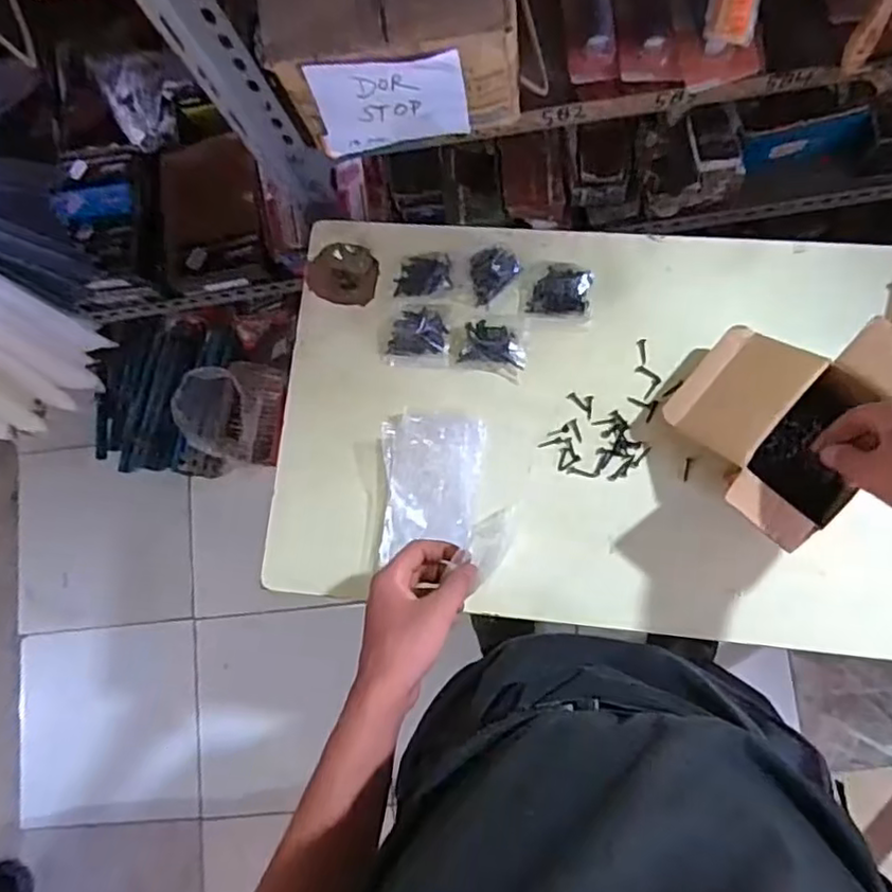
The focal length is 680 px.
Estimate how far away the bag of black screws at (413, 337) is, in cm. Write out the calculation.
Edges: (384, 337), (450, 337)
Actual size: about 6.7 cm
Size in the image = 450 - 384 = 66 px
Distance from the camera = focal length * actual size / size in the image = 680 * 6.7 / 66 = 69.0 cm
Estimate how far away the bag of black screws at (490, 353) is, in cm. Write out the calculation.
Edges: (457, 344), (525, 362)
Actual size: about 7.2 cm
Size in the image = sqrt((525 - 457)^2 + (362 - 344)^2) = 70 px
Distance from the camera = focal length * actual size / size in the image = 680 * 7.2 / 70 = 69.9 cm
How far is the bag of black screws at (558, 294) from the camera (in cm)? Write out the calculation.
Edges: (524, 285), (593, 285)
Actual size: about 7.0 cm
Size in the image = 593 - 524 = 69 px
Distance from the camera = focal length * actual size / size in the image = 680 * 7.0 / 69 = 69.0 cm
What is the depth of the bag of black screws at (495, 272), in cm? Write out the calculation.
Edges: (488, 247), (488, 305)
Actual size: about 6.0 cm
Size in the image = 305 - 247 = 58 px
Distance from the camera = focal length * actual size / size in the image = 680 * 6.0 / 58 = 70.3 cm
